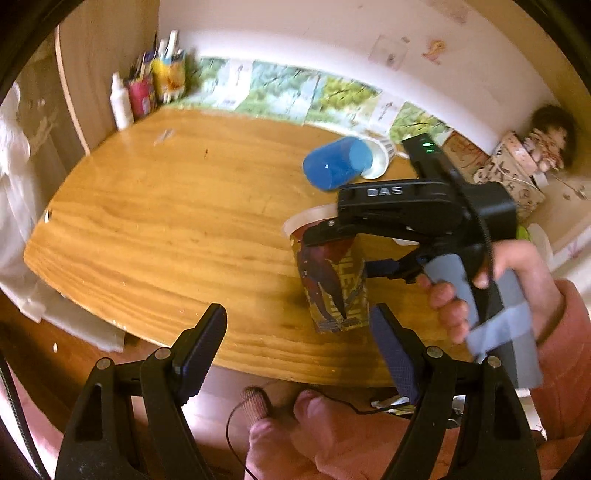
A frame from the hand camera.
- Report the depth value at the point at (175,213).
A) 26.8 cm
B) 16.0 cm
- A
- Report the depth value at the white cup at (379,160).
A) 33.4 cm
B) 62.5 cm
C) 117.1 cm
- A
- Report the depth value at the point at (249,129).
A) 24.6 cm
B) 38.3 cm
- B
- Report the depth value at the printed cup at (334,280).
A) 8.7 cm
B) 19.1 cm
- B
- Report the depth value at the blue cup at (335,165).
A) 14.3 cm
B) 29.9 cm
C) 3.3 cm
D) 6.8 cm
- B
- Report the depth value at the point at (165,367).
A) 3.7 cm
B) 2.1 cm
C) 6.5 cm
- C
